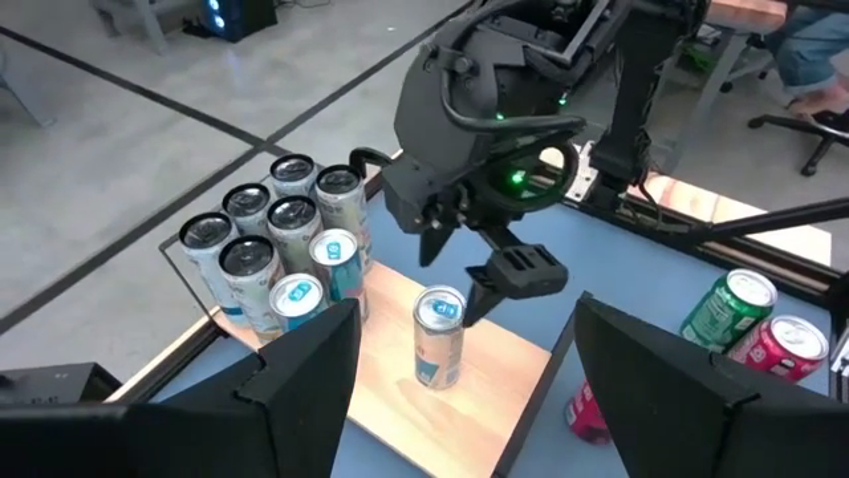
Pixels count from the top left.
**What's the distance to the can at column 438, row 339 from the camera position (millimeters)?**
421

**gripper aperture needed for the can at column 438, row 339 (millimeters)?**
48

